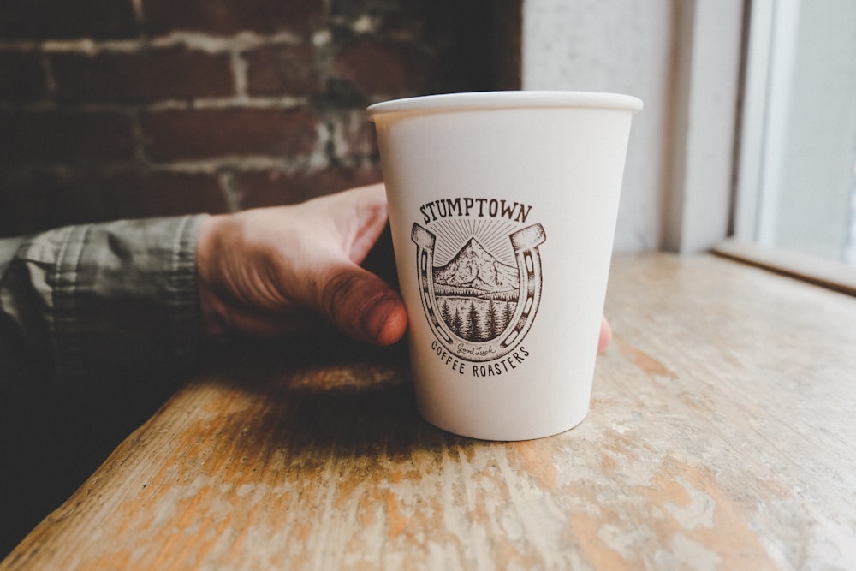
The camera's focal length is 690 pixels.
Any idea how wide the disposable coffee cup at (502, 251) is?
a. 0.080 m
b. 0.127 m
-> a
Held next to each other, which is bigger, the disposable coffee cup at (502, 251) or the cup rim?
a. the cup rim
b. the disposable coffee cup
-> b
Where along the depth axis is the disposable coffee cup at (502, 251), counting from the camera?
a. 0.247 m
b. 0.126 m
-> a
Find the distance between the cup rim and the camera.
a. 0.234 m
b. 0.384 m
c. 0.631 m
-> a
